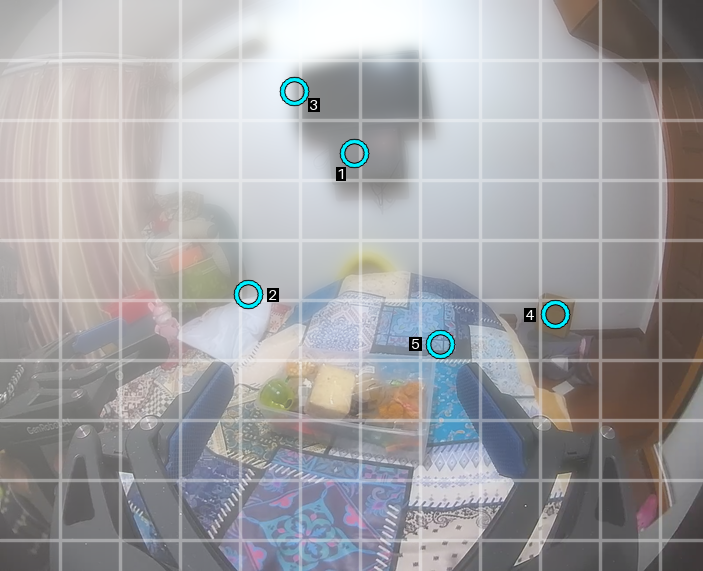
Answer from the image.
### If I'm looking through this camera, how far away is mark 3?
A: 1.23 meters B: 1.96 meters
A

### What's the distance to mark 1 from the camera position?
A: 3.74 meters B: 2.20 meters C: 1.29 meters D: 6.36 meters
C

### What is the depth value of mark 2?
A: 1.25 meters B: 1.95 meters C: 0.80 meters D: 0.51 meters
B

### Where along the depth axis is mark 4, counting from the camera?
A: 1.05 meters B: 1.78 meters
A

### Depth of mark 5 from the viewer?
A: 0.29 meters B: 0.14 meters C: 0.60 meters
C

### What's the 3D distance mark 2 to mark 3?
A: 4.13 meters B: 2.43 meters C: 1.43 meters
C

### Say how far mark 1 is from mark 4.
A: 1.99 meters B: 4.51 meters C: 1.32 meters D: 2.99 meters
C

